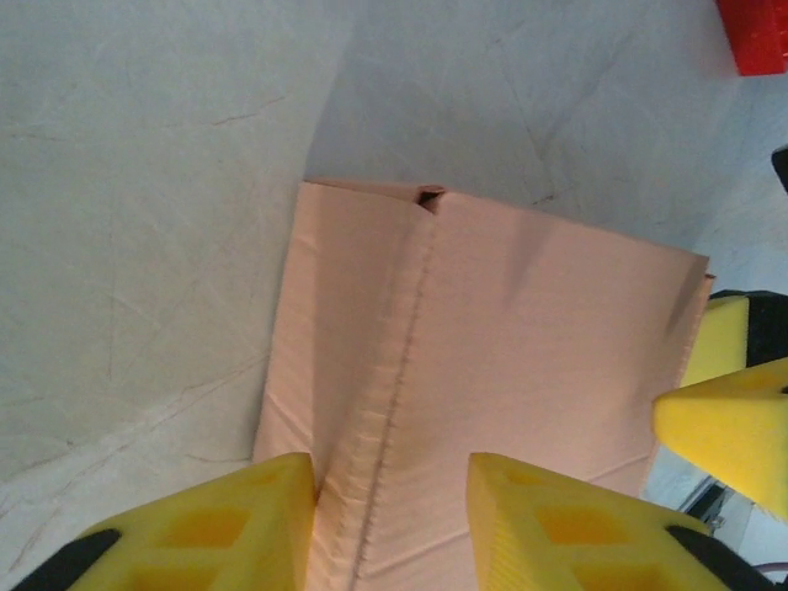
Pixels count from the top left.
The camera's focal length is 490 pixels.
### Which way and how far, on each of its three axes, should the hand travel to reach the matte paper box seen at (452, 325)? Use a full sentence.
Your fingertips get to the matte paper box if you move the hand 11 millimetres to the right, 28 millimetres up and 10 millimetres forward.

